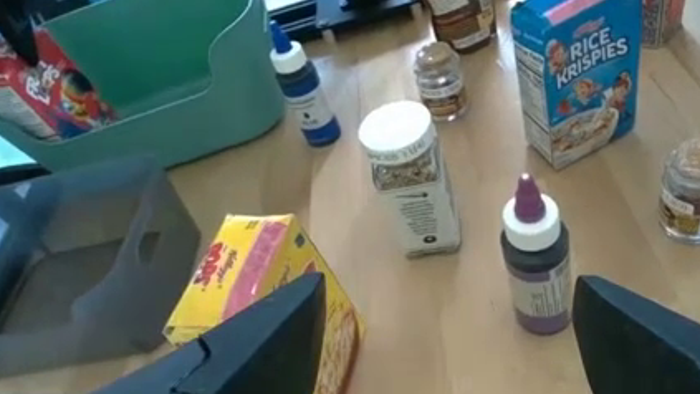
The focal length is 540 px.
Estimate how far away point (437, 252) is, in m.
0.383
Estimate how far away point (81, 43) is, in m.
0.605
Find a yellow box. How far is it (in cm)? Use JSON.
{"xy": [230, 269], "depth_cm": 25.3}
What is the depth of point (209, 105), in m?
0.489
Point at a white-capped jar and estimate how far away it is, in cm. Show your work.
Location: (407, 174)
Edge pixels: (378, 191), (445, 168)
Apparent span = √((445 - 378)² + (191 - 168)²) = 71 px
Physical span ≈ 4.4 cm
Depth = focal length · physical span / apparent span = 540 · 4.4 / 71 = 33.5 cm
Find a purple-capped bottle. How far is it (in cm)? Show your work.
Location: (535, 255)
Edge pixels: (503, 256), (569, 251)
Apparent span = √((569 - 503)² + (256 - 251)²) = 66 px
Physical span ≈ 3.3 cm
Depth = focal length · physical span / apparent span = 540 · 3.3 / 66 = 27.0 cm
